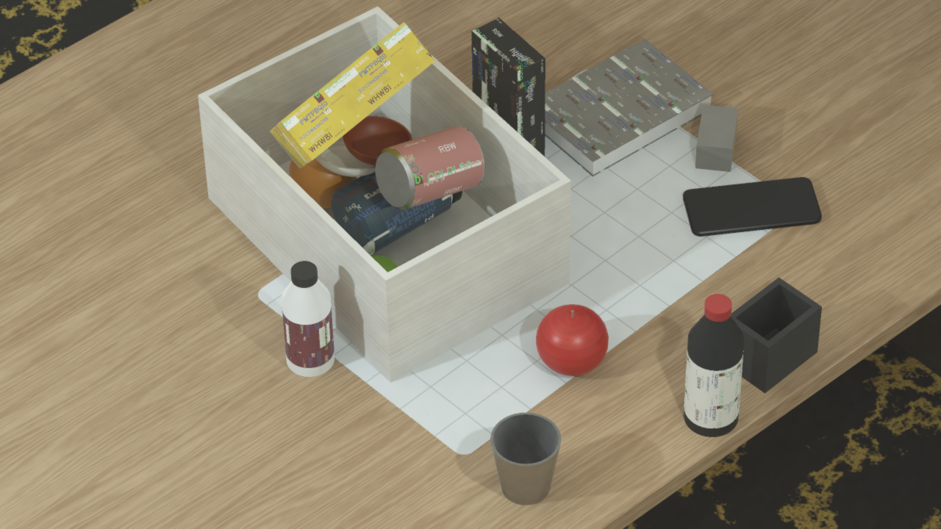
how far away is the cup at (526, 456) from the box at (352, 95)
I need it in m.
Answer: 0.45
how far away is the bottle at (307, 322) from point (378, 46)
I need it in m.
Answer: 0.32
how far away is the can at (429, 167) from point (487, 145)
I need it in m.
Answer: 0.12
